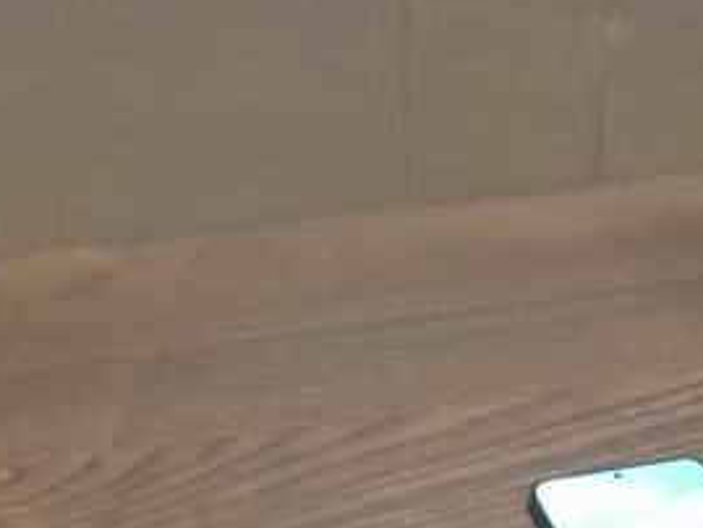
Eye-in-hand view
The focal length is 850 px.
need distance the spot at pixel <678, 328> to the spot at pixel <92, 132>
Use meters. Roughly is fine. approx. 0.39 m
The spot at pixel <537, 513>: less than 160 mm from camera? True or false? false
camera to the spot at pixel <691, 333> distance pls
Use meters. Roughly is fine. approx. 0.46 m
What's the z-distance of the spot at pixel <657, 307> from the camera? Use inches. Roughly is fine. approx. 19 in
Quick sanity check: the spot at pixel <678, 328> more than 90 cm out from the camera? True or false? false
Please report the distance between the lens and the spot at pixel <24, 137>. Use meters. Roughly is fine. approx. 0.57 m
